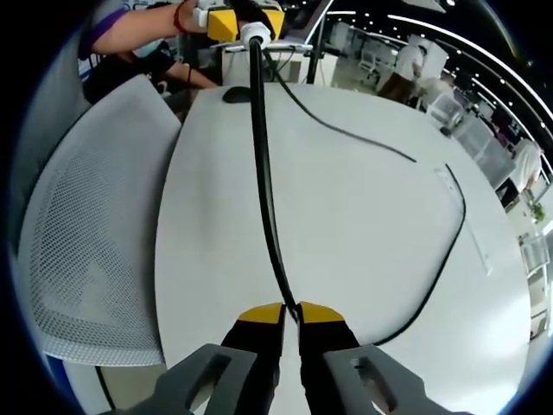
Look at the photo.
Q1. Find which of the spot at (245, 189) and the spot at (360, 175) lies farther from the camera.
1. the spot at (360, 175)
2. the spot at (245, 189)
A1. 1

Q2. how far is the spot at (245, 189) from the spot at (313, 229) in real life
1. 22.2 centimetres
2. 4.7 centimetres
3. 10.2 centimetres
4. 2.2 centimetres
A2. 3

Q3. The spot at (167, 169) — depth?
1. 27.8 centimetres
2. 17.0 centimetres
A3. 1

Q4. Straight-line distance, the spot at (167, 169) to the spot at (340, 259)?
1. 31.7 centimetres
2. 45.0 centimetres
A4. 1

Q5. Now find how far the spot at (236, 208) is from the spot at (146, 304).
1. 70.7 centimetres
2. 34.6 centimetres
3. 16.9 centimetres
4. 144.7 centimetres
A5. 3

